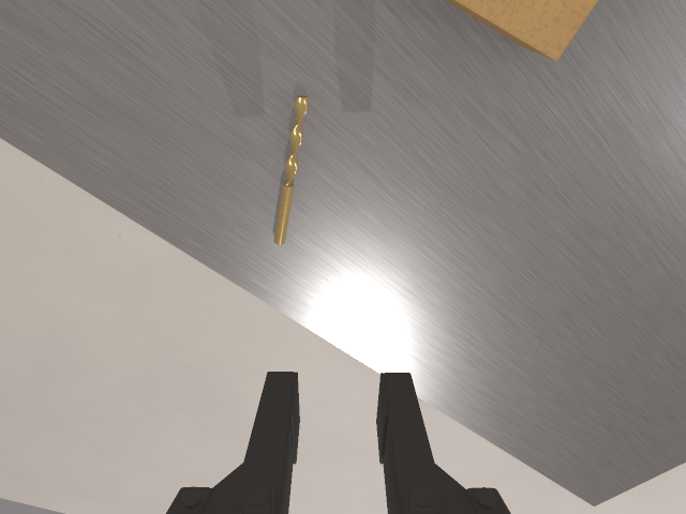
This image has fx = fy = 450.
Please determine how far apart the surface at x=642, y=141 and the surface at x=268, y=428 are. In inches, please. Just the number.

7.0

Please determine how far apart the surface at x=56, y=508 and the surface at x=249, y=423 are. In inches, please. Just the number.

6.2

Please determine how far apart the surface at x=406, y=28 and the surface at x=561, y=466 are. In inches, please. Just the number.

11.6

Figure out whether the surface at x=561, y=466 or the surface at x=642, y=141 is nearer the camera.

surface at x=642, y=141

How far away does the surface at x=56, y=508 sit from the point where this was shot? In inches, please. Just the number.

11.9

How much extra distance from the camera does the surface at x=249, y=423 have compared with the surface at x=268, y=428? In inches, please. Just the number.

5.6

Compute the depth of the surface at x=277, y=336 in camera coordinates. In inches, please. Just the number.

9.0

